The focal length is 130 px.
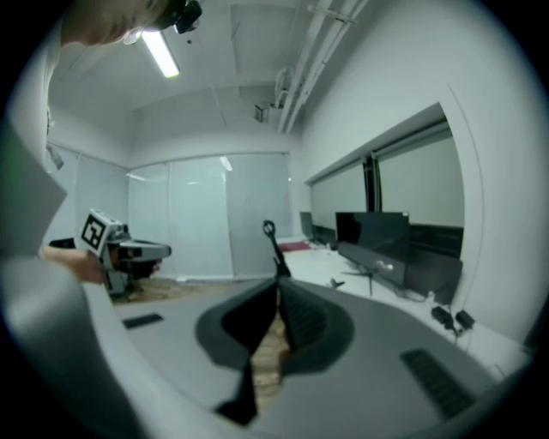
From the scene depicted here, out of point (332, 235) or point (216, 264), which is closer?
point (332, 235)

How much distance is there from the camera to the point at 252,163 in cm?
229.4

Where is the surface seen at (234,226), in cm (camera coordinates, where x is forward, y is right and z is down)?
(227.8, -79.5, 19.8)

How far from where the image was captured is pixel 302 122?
7.443 ft

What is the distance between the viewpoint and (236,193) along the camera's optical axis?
226.5 centimetres

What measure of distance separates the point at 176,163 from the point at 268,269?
277.9cm

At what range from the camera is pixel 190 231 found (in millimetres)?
2147

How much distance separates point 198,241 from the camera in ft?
7.13

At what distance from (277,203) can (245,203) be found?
580mm

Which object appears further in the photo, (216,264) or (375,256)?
(216,264)

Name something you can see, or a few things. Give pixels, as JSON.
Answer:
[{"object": "white ceiling tube lamp", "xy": [159, 53]}]

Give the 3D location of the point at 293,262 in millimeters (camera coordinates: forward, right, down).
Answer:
(1185, 146, 446)

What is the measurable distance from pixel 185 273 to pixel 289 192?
262.2 cm

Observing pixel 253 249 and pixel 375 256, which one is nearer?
pixel 375 256

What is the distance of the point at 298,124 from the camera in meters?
2.38

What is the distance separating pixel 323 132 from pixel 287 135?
3.476 ft

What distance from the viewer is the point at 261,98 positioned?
222.8 cm

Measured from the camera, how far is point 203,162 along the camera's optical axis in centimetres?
214.9
